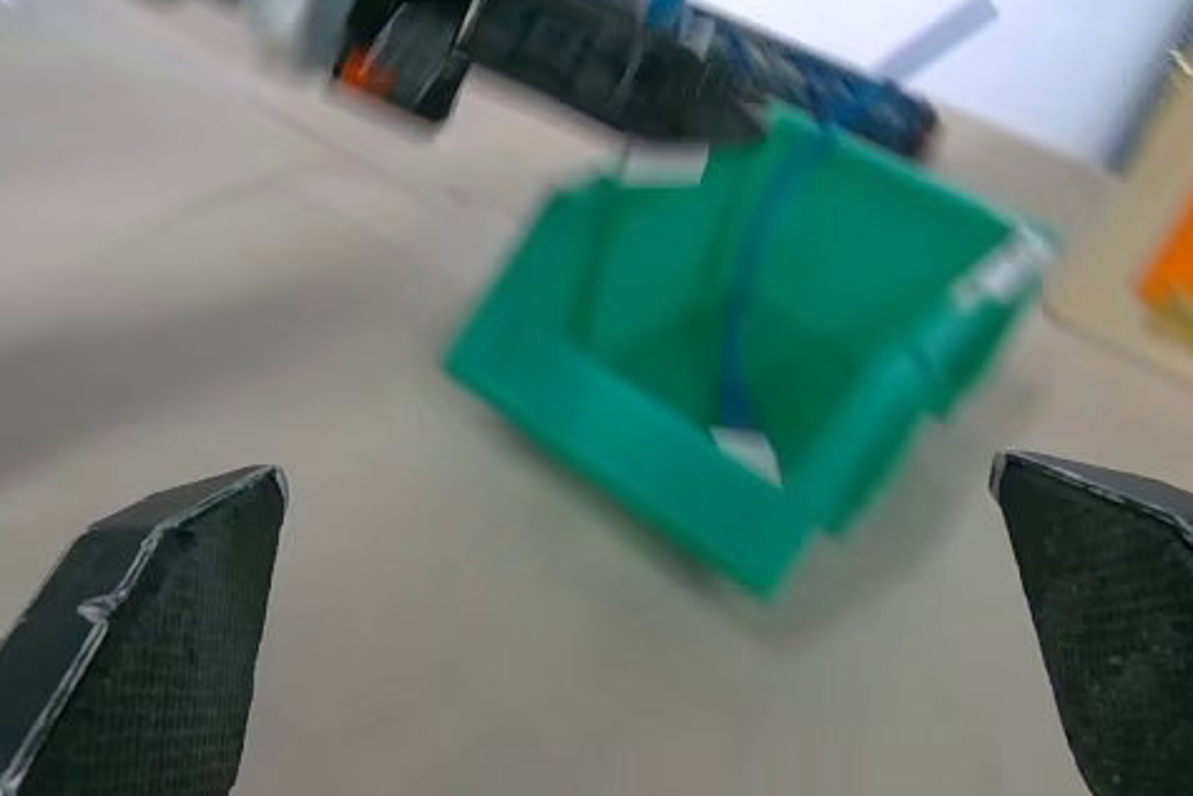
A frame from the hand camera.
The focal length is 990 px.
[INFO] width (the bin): 115 mm.
